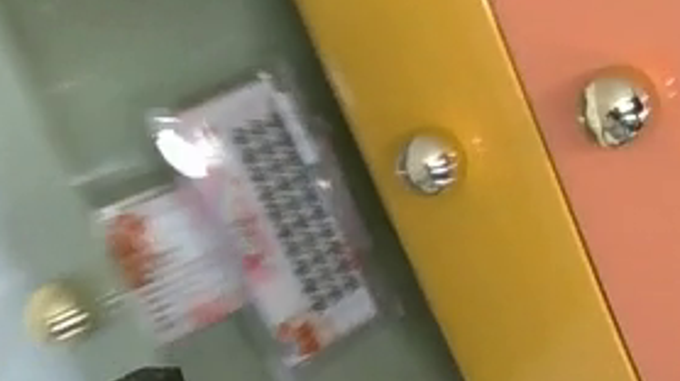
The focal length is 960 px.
- Cropping away the half of the image without the shiny round knob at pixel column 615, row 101, which half would be kept, left or right?
= right
- Would shoving the shiny round knob leftward bring it closer to the middle of the picture?
= yes
